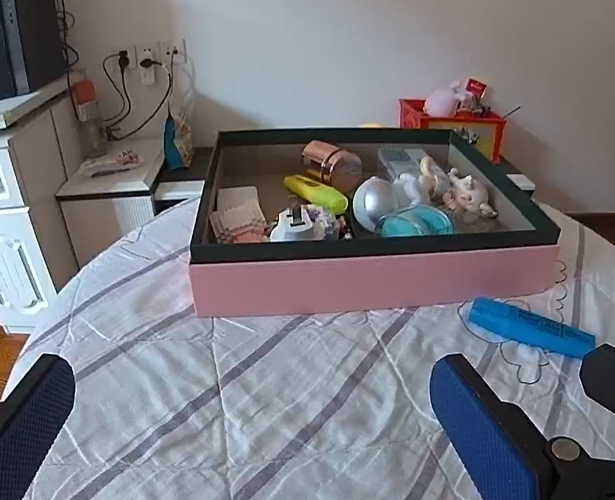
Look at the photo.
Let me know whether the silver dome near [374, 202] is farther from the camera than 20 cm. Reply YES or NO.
YES

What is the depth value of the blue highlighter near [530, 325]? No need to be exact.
27 cm

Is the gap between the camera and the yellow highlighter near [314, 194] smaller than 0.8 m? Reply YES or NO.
YES

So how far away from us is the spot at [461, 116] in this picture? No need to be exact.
131 cm

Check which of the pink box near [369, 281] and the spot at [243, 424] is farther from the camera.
the pink box near [369, 281]

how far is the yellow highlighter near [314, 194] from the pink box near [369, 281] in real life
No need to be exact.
13 cm

